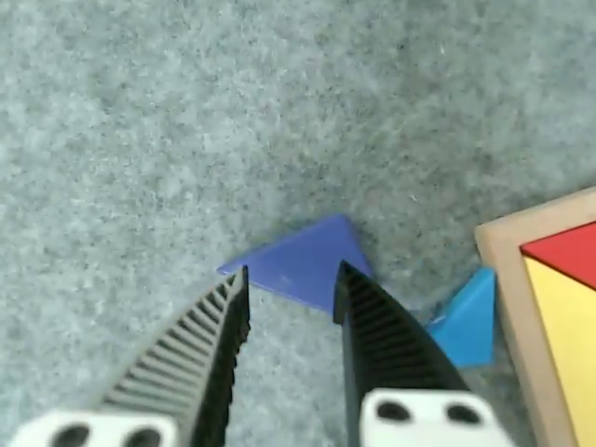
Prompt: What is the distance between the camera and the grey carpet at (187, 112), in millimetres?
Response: 143 mm from the camera.

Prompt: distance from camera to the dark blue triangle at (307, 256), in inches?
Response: The camera is 5.6 in from the dark blue triangle at (307, 256).

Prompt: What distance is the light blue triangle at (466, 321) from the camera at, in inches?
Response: Roughly 5.5 in from the viewpoint.

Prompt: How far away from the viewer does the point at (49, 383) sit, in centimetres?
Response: I'd estimate 15.1 cm.

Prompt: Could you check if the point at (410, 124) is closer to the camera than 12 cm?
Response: no

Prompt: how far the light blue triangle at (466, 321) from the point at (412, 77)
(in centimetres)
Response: Estimated: 8.4 cm.

